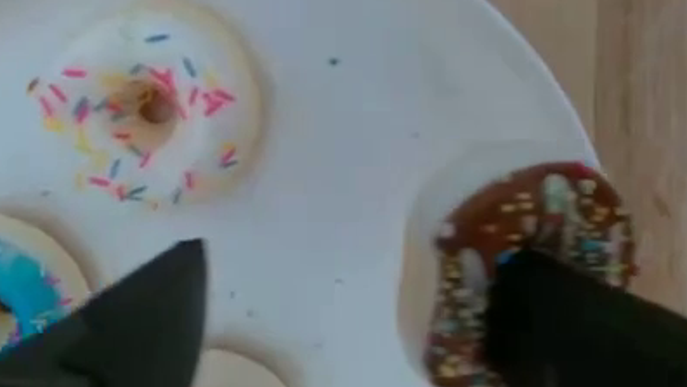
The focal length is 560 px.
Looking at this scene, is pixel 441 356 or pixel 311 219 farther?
pixel 311 219

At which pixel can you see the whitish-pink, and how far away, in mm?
(146, 120), 126 mm

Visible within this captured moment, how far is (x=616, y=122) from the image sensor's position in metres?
0.148

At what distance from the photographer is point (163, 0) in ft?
0.383

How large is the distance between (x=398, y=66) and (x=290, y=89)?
0.025 m

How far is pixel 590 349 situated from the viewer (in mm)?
76

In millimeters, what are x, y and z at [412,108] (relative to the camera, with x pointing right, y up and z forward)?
(16, 20, 135)

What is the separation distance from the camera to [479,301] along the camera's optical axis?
9.4 centimetres

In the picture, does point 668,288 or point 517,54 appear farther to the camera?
point 668,288

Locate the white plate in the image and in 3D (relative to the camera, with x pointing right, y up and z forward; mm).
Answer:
(333, 42), at (-2, 34, 124)

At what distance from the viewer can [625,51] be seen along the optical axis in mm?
142

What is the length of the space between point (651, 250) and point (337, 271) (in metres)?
0.084

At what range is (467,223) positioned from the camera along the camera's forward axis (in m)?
0.090

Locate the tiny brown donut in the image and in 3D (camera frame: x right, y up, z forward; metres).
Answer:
(490, 219), at (0.022, -0.004, 0.090)

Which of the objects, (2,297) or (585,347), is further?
(2,297)

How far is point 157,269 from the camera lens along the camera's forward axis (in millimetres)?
87

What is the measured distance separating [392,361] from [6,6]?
0.134 m

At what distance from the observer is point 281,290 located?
0.154 meters

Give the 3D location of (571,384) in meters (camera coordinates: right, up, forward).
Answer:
(0.030, -0.025, 0.081)
